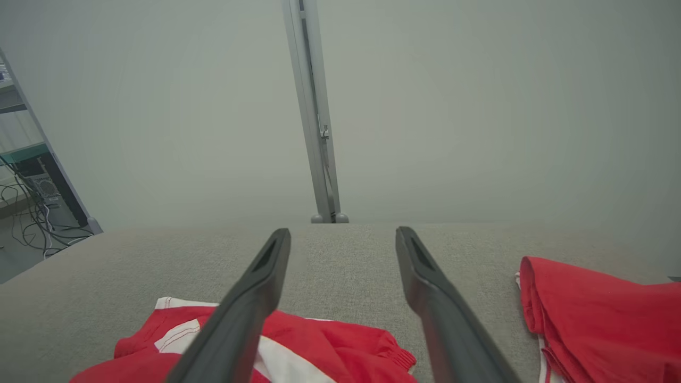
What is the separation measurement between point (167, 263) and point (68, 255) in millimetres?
269

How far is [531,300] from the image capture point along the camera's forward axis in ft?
0.842

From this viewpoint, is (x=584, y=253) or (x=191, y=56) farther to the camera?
(x=191, y=56)

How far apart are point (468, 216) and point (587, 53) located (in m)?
0.425

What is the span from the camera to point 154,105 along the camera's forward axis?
0.753 meters

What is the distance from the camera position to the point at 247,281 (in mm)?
79

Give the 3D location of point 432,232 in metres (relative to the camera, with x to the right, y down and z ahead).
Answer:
(0.157, 0.032, 0.442)

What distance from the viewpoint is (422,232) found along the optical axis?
44.6 cm

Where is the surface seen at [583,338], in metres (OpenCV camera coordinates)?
(0.210, 0.108, 0.216)

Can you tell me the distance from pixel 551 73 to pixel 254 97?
0.688 meters

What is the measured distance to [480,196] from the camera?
0.690m

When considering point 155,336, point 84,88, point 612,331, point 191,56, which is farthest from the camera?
point 84,88

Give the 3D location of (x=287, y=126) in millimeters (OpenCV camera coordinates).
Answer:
(-143, -236, 709)

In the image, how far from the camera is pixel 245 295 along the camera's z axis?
0.073 m

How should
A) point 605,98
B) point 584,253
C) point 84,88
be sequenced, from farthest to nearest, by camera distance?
point 84,88 > point 605,98 > point 584,253

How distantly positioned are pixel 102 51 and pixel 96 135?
279 mm

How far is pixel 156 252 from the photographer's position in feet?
1.518

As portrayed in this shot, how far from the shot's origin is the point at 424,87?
0.603m

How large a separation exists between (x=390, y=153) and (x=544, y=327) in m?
0.535

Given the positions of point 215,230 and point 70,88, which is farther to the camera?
point 70,88

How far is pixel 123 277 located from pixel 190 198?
0.547m

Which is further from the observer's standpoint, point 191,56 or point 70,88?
point 70,88

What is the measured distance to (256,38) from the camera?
24.45 inches
